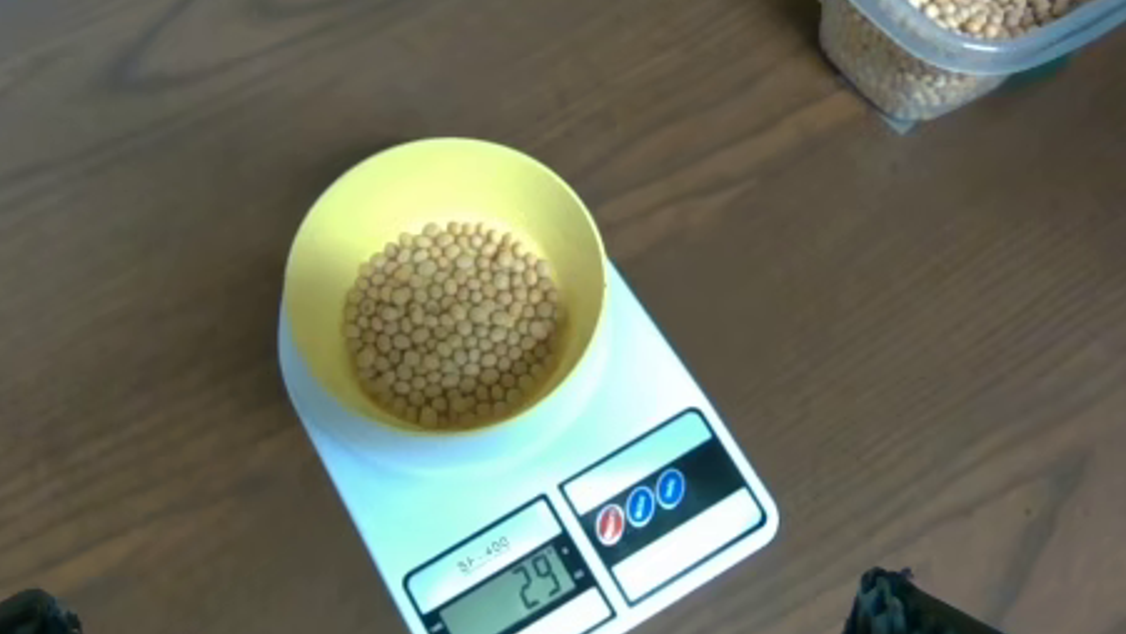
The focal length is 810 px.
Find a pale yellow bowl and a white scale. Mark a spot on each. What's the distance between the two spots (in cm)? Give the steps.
Pale yellow bowl: pixel (443, 180), depth ≈ 33.4 cm
White scale: pixel (548, 542), depth ≈ 32.6 cm
Difference across the image ≈ 15.3 cm
Depth difference = 33.4 − 32.6 = 0.8 cm
Distance = √(difference across the image² + depth difference²) = √(15.3² + 0.8²) = 15.3 cm
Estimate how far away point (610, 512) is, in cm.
32.9
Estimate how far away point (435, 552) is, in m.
0.326
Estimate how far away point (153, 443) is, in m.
0.374
